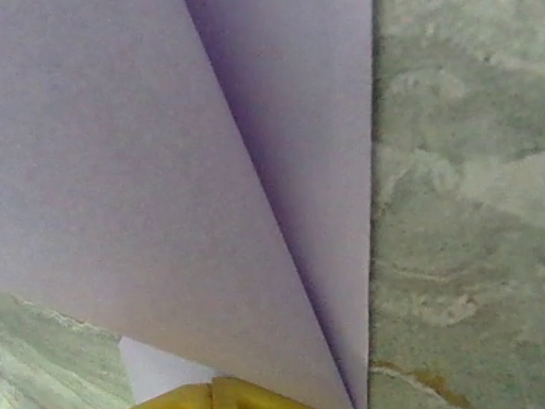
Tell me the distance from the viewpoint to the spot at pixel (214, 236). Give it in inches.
2.8 inches, roughly.
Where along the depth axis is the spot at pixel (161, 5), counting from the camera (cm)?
Approximately 6.4 centimetres.
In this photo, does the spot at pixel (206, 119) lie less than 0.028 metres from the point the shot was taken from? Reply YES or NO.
NO.
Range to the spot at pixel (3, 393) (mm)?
The camera is 180 millimetres from the spot at pixel (3, 393).
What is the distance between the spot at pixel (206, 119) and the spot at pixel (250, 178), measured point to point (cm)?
Somewhere around 0.9 centimetres.
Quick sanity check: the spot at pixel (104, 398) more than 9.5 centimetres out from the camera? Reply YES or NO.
YES.
